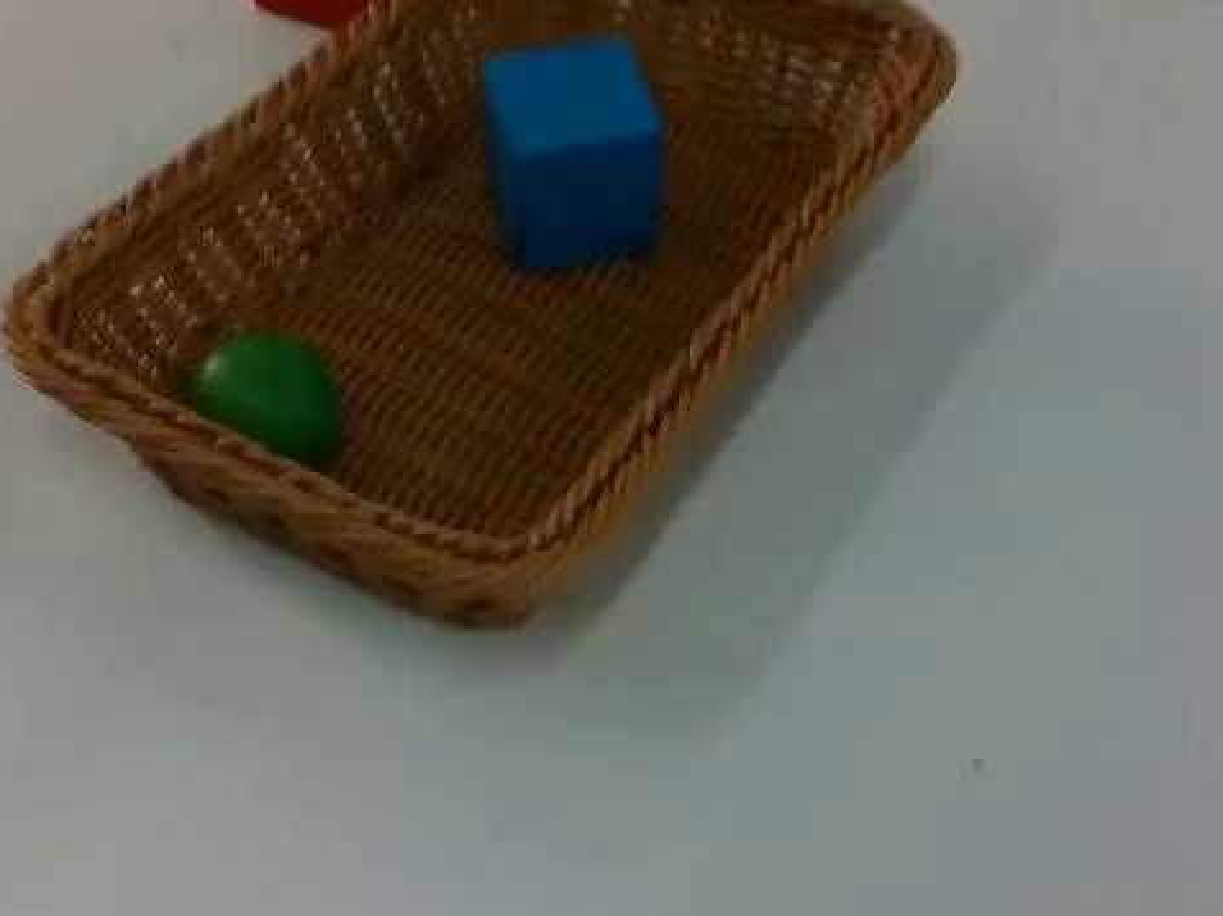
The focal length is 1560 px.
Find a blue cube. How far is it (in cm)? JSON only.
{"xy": [573, 152], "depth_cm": 49.6}
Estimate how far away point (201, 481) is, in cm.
44.7
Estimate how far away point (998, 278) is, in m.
0.56
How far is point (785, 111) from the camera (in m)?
0.57
